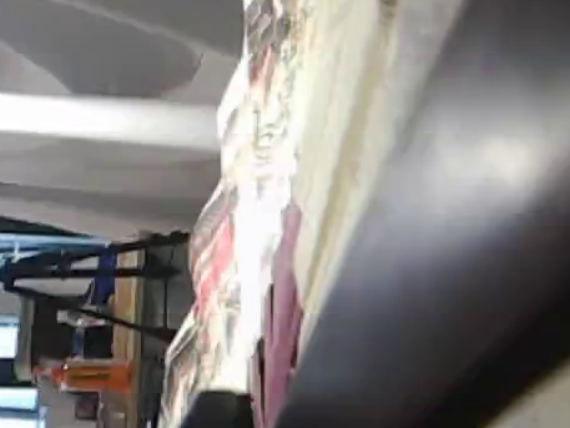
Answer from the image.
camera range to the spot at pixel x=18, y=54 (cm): 240
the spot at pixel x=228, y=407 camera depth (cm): 11
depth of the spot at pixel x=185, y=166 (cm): 288
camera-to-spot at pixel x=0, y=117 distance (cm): 58
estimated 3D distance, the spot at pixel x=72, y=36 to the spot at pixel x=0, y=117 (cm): 179
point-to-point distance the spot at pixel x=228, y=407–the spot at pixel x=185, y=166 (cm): 278
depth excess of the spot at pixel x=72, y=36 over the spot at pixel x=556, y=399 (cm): 181
